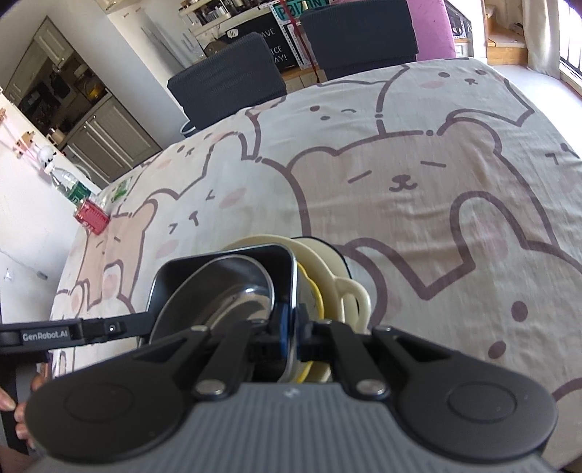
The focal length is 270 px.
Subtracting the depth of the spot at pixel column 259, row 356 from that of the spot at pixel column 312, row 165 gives 29.6 cm.
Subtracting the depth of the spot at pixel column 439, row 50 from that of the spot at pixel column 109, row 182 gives 129.6 cm.
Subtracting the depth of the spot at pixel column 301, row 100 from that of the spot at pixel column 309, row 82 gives 133.1 cm.
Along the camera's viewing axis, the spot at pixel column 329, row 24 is 68.1 cm out.
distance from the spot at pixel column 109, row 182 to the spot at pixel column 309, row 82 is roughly 239.3 cm
